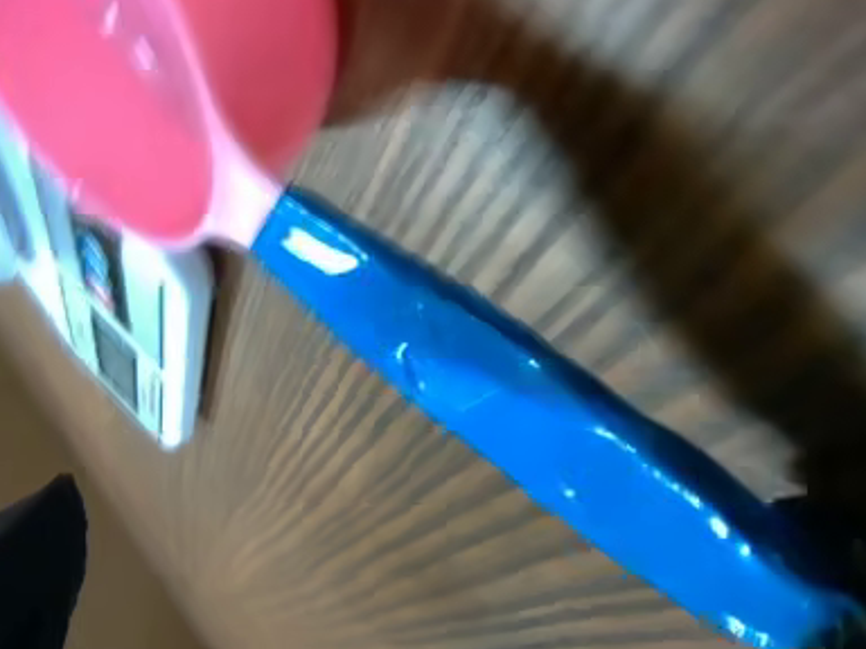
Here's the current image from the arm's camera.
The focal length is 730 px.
| claw tip to the pink scoop located at [154, 59] distance | 8.7 centimeters |
| claw tip to the blue handle located at [630, 483] distance | 2.7 centimeters |
